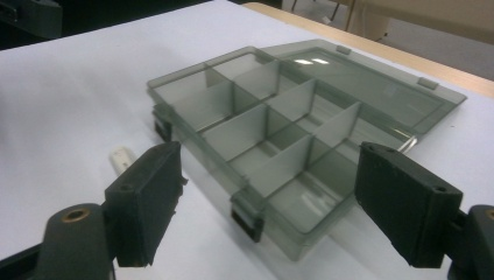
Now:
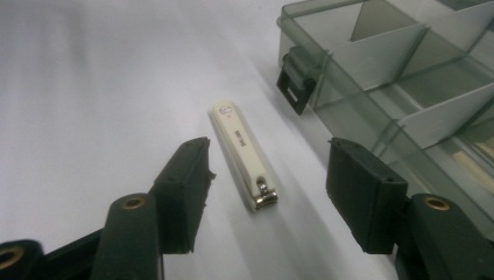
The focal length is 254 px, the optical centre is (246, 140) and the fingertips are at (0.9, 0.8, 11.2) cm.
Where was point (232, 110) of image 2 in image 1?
[123, 151]
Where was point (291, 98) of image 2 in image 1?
[163, 137]
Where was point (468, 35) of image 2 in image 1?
[272, 79]
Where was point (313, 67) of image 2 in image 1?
[168, 116]
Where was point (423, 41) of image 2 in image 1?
[235, 89]
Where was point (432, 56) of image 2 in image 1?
[248, 97]
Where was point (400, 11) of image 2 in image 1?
[220, 74]
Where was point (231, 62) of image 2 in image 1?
[124, 120]
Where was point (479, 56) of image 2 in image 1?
[285, 90]
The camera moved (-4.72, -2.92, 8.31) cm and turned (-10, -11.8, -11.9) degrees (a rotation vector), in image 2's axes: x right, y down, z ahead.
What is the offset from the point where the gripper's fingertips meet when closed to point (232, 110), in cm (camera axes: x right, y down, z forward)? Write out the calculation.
In image 1: (123, 151)
Lens distortion: small
Corrected for the turn = (123, 151) rotated by (10, 11.8, 11.9) degrees = (186, 88)
Shift in x = 186 − 232 = -46 px
Pixels from centre = 186 − 246 = -60 px
Depth = (focal length × move right − pixels from centre × move ahead) ÷ shift = (254 × (-4.72) − (-60) × 8.31) ÷ (-46) = (-1198.88 − (-498.6)) ÷ (-46) = -700.28 ÷ (-46) = 15.2 cm
Right of the camera = (x − centre x) × depth ÷ focal length = (232 − 246) × 15.2 ÷ 254 = -0.8 cm
Down from the camera = (y − centre y) × depth ÷ focal length = (110 − 140) × 15.2 ÷ 254 = -1.8 cm
Offset = (right, down, depth) − fingertips = (-0.8, -1.8, 15.2) − (0.9, 0.8, 11.2) = (-1.7, -2.6, 4.0) cm
Between the fingers? no
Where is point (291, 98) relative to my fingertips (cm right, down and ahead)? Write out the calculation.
In image 1: (163, 137)
Lens distortion: small
Corrected for the turn = (163, 137) rotated by (10, 11.8, 11.9) degrees = (223, 82)
Shift in x = 223 − 291 = -68 px
Pixels from centre = 223 − 246 = -23 px
Depth = (focal length × move right − pixels from centre × move ahead) ÷ shift = (254 × (-4.72) − (-23) × 8.31) ÷ (-68) = (-1198.88 − (-191.13)) ÷ (-68) = -1007.75 ÷ (-68) = 14.8 cm
Right of the camera = (x − centre x) × depth ÷ focal length = (291 − 246) × 14.8 ÷ 254 = 2.6 cm
Down from the camera = (y − centre y) × depth ÷ focal length = (98 − 140) × 14.8 ÷ 254 = -2.4 cm
Offset = (right, down, depth) − fingertips = (2.6, -2.4, 14.8) − (0.9, 0.8, 11.2) = (1.7, -3.2, 3.6) cm
Between the fingers? no
